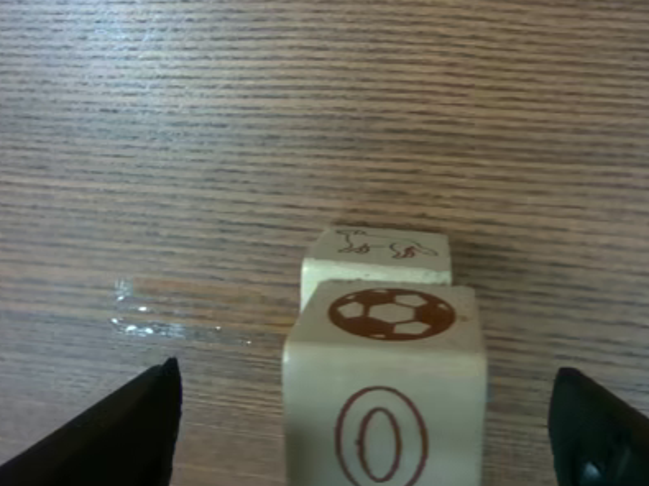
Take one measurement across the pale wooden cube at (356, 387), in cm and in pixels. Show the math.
Physical size ≈ 3.2 cm
Endpoints: (283, 387), (487, 387)
Size in pixels = 487 - 283 = 204 px
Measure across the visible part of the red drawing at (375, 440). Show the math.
Physical size ≈ 1.4 cm
Endpoints: (336, 440), (428, 440)
Size in pixels = 428 - 336 = 92 px
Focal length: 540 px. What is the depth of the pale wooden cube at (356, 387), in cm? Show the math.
Depth = focal length · physical size / size in pixels = 540 · 3.2 / 204 = 8.5 cm
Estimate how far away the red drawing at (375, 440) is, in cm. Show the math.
Depth = focal length · physical size / size in pixels = 540 · 1.4 / 92 = 8.2 cm
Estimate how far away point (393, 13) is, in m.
0.125
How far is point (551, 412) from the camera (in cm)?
9.4
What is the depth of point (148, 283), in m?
0.149
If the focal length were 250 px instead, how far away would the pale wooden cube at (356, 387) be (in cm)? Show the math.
Depth = focal length · physical size / size in pixels = 250 · 3.2 / 204 = 3.9 cm
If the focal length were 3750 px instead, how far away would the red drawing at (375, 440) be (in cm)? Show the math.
Depth = focal length · physical size / size in pixels = 3750 · 1.4 / 92 = 57.1 cm
